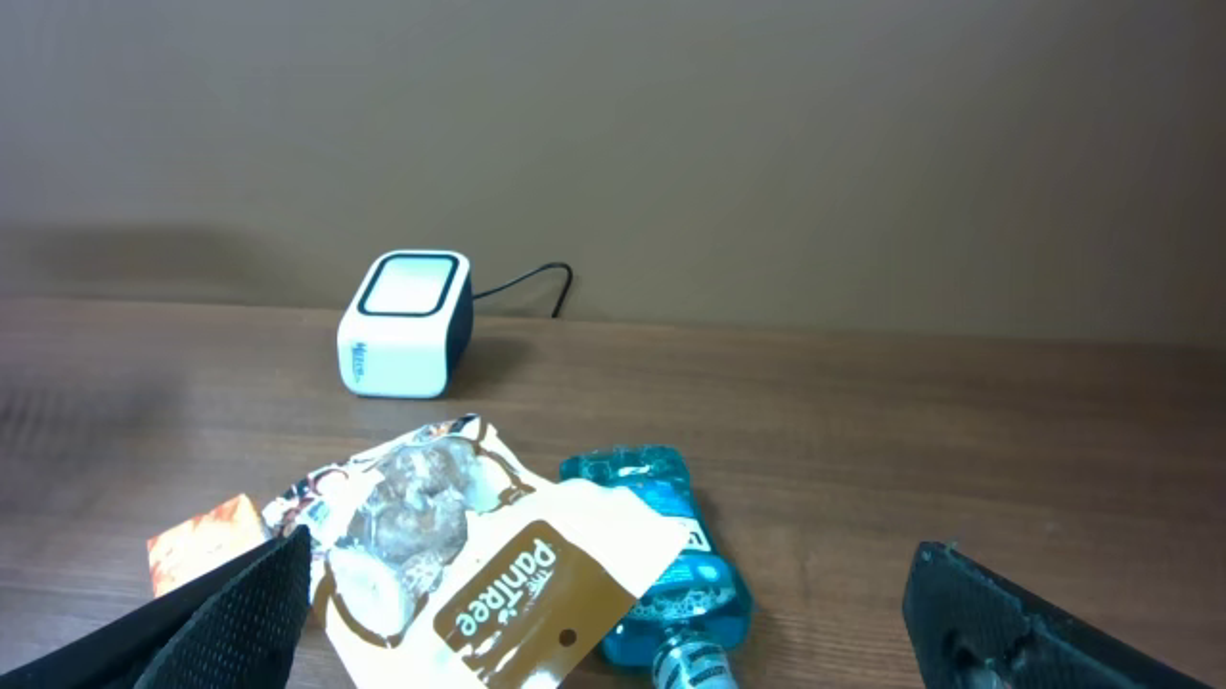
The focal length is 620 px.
If the photo is revealed on screen with an upward wipe, which of the blue bottle at [686, 621] or the white barcode scanner shows up first? the blue bottle
Taking horizontal pixel position as a number rising toward the right, does the blue bottle at [686, 621] score lower than the white barcode scanner? no
Reading the image line by line, starting at the top like a page of text, which of the blue bottle at [686, 621] or the white barcode scanner comes later? the blue bottle
Imagine showing someone this image flipped left-to-right; which object would they see farther left, the white barcode scanner or the blue bottle at [686, 621]? the blue bottle
